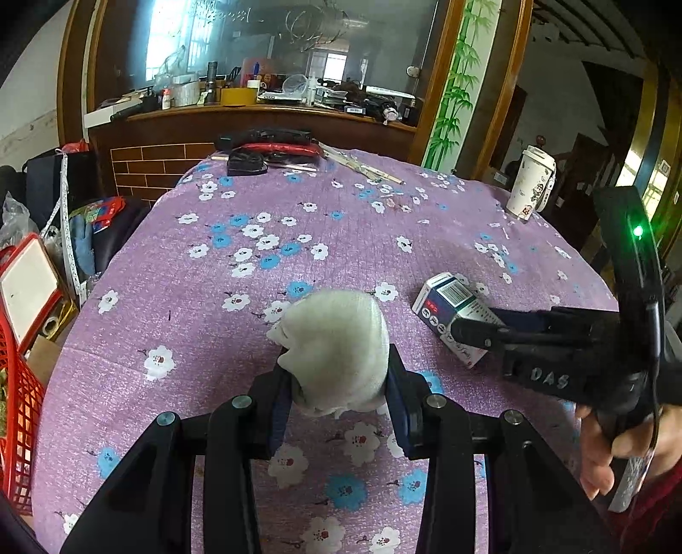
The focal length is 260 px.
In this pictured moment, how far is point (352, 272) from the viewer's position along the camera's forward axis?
24.6cm

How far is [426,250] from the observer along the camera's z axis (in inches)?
11.94

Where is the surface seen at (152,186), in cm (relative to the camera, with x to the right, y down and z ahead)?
(-64.8, -34.2, 69.6)

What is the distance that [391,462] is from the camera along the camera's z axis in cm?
12.7

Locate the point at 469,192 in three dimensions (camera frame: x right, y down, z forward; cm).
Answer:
(32.1, -22.5, 55.9)

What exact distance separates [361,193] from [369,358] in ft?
1.140

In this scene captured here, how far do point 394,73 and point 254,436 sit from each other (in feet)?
3.216

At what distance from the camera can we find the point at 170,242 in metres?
0.226

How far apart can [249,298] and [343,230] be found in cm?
14.3

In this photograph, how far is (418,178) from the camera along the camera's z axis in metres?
0.527

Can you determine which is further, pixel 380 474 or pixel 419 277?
pixel 419 277

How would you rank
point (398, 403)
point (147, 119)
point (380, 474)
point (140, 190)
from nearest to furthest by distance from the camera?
1. point (398, 403)
2. point (380, 474)
3. point (147, 119)
4. point (140, 190)

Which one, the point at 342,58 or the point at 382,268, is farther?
the point at 342,58

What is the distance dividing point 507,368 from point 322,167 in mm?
445

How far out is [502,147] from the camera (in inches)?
136.11

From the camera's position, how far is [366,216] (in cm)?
33.6

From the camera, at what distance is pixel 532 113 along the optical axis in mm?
2903

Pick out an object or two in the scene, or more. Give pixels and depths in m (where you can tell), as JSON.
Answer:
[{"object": "purple floral tablecloth", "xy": [213, 332], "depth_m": 0.170}, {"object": "red basket", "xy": [21, 425]}, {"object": "white patterned cup", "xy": [530, 183], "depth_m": 0.453}, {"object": "crumpled white tissue wad", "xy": [337, 348], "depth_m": 0.086}]
